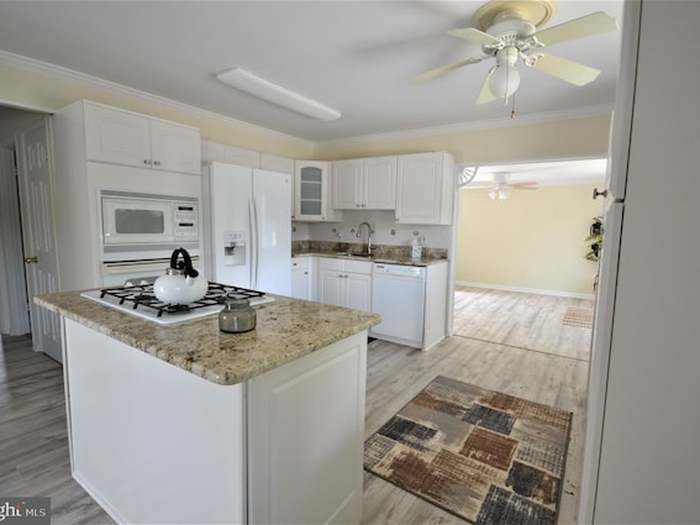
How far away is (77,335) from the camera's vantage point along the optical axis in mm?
1681

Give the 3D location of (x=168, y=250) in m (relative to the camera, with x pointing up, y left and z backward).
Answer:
(0.11, 1.53, -3.01)

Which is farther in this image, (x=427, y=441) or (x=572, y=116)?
(x=572, y=116)

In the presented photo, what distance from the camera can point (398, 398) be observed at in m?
2.70

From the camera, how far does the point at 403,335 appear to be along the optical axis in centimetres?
384

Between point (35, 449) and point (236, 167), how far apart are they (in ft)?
8.04

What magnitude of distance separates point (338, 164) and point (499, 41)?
2940 millimetres

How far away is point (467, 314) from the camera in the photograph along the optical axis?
17.6ft

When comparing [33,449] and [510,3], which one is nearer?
[510,3]

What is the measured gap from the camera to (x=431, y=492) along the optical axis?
5.77ft

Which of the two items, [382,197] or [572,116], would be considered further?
[382,197]

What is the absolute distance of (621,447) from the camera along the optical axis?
2.19 feet

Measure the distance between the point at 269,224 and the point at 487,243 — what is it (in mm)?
5569

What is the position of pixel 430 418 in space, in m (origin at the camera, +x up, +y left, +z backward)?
(-1.08, -0.56, -2.42)

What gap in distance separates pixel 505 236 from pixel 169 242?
660 cm

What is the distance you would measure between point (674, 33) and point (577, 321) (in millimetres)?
5315

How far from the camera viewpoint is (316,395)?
1263 millimetres

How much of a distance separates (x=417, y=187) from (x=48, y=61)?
3267mm

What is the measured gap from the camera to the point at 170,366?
3.98 ft

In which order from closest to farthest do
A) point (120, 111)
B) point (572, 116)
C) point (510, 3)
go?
point (510, 3)
point (120, 111)
point (572, 116)

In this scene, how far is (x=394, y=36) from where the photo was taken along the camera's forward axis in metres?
2.09

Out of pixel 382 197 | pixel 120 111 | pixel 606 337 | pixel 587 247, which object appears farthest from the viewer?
pixel 587 247

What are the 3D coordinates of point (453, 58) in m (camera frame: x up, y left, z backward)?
(1.38, -0.70, -2.34)
